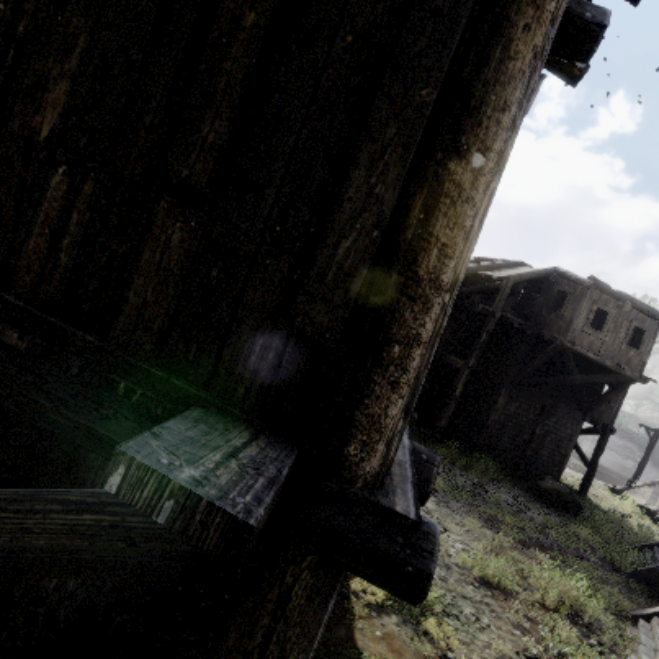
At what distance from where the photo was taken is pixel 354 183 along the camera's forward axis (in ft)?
6.70

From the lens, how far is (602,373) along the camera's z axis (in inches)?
1023

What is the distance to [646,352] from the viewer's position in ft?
78.5

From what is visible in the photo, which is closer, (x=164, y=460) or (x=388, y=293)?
(x=164, y=460)

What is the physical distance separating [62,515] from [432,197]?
2012 millimetres

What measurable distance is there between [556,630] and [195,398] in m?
11.8

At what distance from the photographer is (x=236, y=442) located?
192cm

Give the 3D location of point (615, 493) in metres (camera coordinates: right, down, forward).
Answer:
(17.12, 9.75, 31.46)

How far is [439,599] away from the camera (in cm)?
1013

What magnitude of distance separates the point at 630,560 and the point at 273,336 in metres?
19.8

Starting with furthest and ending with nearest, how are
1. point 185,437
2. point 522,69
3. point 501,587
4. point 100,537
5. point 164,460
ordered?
point 501,587 → point 100,537 → point 522,69 → point 185,437 → point 164,460

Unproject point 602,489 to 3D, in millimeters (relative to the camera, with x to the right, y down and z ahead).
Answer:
(16741, 9793, 32227)

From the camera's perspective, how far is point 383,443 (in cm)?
209

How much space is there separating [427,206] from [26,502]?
210 cm

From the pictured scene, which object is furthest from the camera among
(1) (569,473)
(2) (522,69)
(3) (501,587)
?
(1) (569,473)

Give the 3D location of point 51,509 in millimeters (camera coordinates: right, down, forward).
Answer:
(-1179, 761, 2246)

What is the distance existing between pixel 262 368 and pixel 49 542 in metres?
1.13

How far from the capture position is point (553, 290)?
24.2 m

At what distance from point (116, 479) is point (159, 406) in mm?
598

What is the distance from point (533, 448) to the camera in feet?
84.0

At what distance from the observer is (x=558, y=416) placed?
84.5 ft

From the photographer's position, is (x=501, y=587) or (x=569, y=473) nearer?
(x=501, y=587)

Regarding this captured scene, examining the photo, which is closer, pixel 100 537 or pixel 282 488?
pixel 282 488
